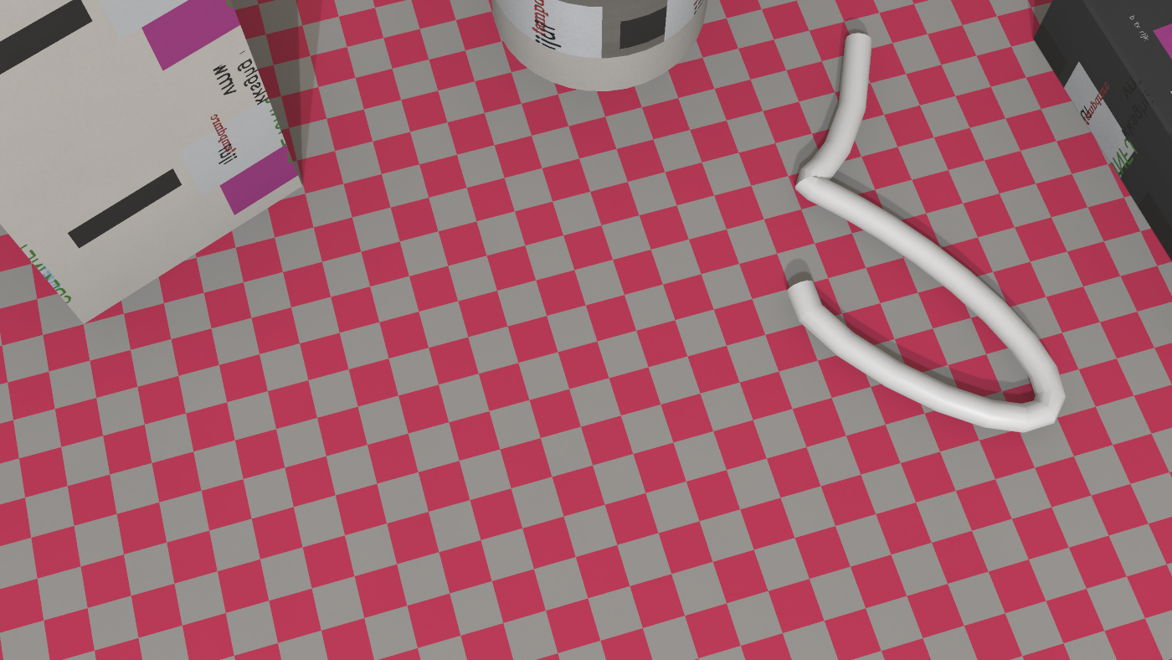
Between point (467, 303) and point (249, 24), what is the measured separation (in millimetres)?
96

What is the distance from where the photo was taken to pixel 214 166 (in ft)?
1.05

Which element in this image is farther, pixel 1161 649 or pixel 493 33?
pixel 493 33

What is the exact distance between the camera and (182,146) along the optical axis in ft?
1.01

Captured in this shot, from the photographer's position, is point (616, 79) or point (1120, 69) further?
point (616, 79)

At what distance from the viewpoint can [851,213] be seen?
0.34 metres

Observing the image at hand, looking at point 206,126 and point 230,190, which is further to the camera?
point 230,190

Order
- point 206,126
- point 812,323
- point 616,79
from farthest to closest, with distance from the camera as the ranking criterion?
point 616,79 > point 812,323 > point 206,126

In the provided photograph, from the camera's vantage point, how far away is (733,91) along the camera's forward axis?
362 millimetres

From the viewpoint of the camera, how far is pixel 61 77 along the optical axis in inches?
10.55

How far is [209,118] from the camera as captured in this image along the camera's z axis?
30.6cm

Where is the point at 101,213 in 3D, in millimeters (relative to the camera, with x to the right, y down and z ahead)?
(-102, -25, 309)

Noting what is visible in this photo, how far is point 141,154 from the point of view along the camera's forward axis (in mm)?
301

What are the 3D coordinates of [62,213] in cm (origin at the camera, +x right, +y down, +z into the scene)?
(-10.8, -2.4, 30.0)

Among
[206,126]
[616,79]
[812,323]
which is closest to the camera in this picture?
[206,126]

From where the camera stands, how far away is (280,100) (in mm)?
361

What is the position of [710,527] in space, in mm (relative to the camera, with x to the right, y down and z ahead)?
(27, 43, 320)

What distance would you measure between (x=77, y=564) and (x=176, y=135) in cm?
9.6

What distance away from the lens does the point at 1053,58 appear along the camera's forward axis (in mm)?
361

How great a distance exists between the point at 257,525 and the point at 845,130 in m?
0.17

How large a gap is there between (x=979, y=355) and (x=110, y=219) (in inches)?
7.70

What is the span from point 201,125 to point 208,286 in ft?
0.16

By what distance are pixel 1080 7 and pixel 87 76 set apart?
221mm
